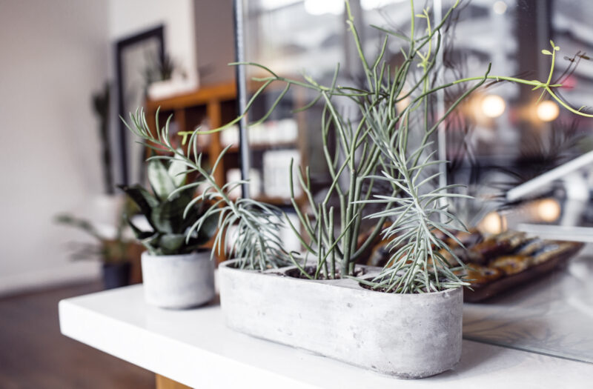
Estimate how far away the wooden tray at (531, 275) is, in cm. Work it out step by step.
Opposite edges: (465, 301), (584, 243)
True size ≈ 19.0 cm
Apparent size = sqrt((584 - 465)^2 + (301 - 243)^2) = 132 px
Focal length ≈ 520 px
Distance = focal length * true size / apparent size = 520 * 19.0 / 132 = 74.8 cm
